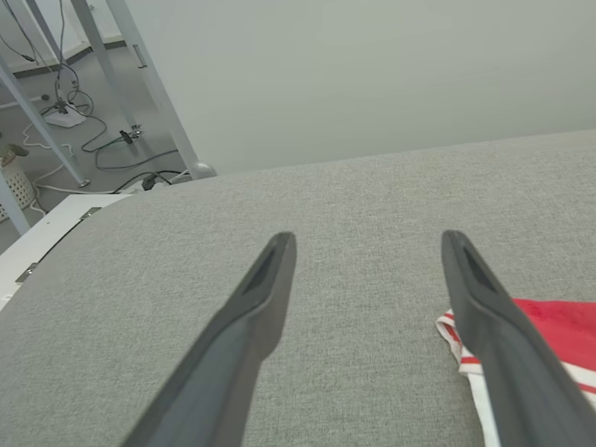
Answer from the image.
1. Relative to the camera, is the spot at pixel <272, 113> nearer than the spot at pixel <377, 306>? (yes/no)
no
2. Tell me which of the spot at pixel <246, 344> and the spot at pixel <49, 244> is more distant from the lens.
the spot at pixel <49, 244>
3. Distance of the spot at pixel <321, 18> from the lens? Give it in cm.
51.6 cm
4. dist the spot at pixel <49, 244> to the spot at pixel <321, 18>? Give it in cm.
65.7 cm
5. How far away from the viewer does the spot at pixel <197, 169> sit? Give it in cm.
73.9 cm
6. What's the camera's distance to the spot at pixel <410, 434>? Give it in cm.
18.1 cm
